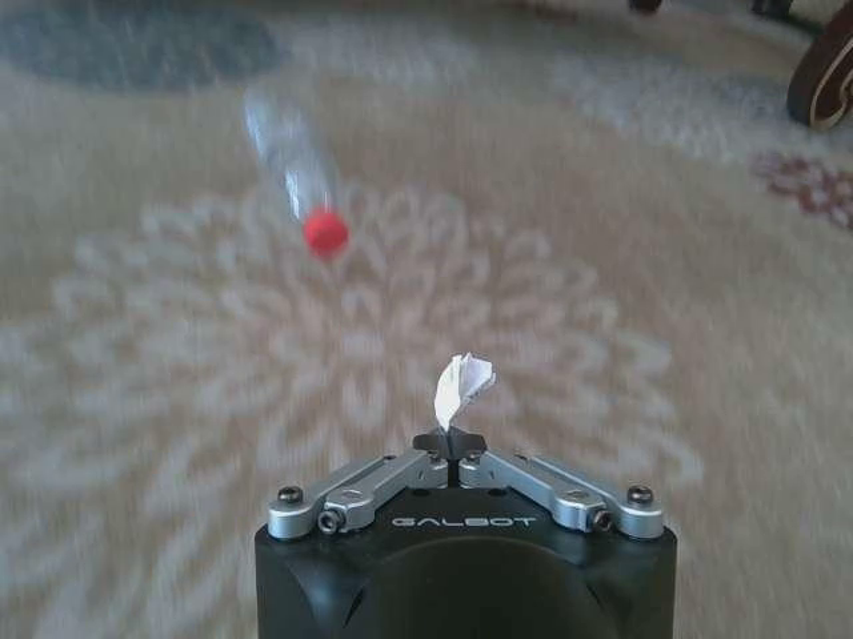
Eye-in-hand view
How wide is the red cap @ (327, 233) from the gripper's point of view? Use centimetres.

2.9

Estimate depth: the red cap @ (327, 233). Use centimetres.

36.8

